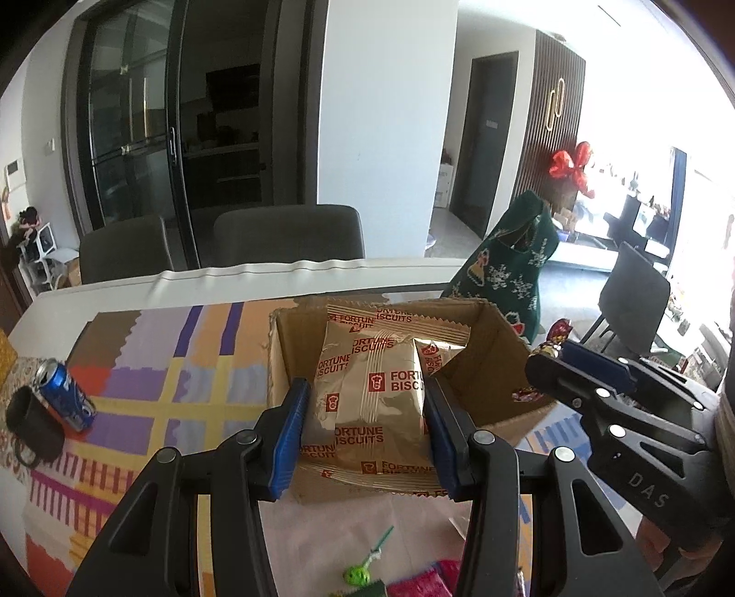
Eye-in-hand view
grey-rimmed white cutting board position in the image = Not in frame.
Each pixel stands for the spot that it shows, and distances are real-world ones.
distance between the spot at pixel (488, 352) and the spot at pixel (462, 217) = 3.350 m.
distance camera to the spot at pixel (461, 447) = 0.074 m.
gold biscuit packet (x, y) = (372, 400)
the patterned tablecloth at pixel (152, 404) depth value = 0.304 m.
